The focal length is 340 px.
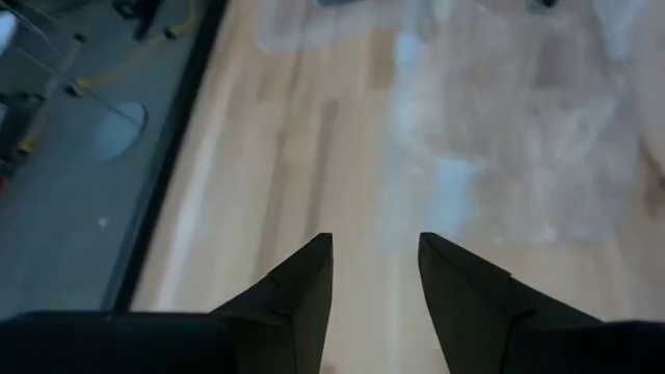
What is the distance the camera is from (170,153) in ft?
1.327

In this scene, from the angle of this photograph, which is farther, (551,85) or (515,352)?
(551,85)

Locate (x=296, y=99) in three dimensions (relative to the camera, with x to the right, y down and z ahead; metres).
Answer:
(-0.043, -0.102, 0.374)

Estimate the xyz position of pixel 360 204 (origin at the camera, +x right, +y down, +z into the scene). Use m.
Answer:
(0.021, 0.011, 0.294)

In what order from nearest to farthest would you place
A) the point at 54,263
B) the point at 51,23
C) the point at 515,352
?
the point at 515,352 → the point at 54,263 → the point at 51,23

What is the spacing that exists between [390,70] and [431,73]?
43mm

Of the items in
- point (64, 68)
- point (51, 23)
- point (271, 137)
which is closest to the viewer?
point (271, 137)

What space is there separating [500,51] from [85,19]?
377.0 centimetres

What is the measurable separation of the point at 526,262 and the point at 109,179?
6.804 ft

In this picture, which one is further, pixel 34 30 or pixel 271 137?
pixel 34 30

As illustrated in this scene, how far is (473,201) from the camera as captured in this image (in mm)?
259

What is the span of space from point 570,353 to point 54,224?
2372 mm

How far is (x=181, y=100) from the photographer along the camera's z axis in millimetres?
430

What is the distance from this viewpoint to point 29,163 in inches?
86.40

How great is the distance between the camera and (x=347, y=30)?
0.388 m

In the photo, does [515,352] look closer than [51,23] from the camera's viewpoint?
Yes

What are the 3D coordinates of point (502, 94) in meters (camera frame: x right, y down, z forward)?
(0.142, -0.083, 0.286)

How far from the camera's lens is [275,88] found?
394 mm

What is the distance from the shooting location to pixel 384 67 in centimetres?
34.6

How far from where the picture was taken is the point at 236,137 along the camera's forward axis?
0.386 m

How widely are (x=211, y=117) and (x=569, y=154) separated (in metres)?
0.373

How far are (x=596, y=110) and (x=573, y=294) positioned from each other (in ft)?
0.461

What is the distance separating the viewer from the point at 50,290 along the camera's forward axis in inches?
63.83
